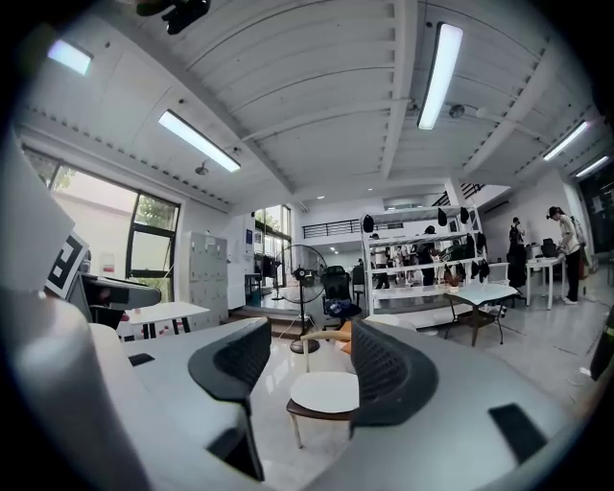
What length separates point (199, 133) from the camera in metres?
1.375

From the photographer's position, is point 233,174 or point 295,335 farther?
point 233,174

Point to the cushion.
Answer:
(325, 392)

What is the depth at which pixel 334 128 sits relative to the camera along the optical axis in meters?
1.980

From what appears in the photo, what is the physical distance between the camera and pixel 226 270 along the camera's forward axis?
140.89 inches

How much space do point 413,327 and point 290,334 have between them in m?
2.067

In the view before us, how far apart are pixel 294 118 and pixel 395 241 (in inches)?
99.62

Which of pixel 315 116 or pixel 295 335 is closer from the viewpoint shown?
pixel 315 116

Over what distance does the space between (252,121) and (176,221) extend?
316.9 centimetres

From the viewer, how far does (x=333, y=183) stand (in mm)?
3458

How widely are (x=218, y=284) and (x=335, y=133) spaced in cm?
412.4

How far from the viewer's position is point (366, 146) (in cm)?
236.6

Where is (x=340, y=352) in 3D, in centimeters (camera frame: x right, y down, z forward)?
(37.5, 136.5, 156.2)

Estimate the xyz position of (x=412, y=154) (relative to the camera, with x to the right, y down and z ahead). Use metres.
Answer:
(2.169, -1.893, 2.447)

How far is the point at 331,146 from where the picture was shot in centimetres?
238.7

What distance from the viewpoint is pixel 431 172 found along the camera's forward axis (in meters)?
2.741

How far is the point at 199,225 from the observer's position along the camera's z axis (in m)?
3.387
